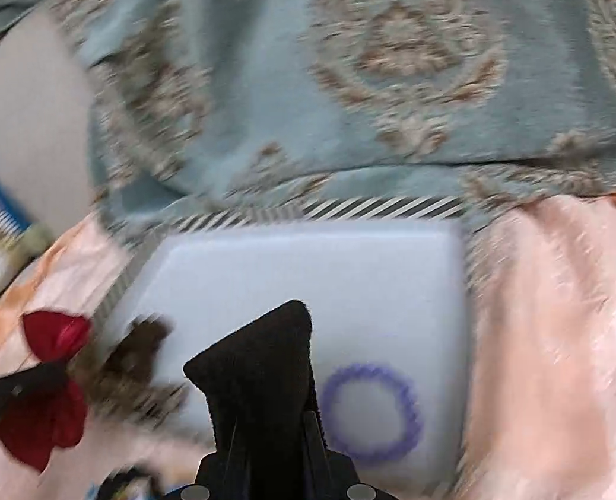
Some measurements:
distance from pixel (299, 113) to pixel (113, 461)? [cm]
38.2 cm
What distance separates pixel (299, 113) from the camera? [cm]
38.9 cm
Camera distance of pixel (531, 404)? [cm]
16.9 cm
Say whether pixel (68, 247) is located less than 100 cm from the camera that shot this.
yes
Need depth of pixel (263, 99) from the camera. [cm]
39.6 cm
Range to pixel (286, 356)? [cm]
11.1 cm
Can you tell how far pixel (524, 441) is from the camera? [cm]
15.4 cm
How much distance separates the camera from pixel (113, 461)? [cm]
21.6 cm
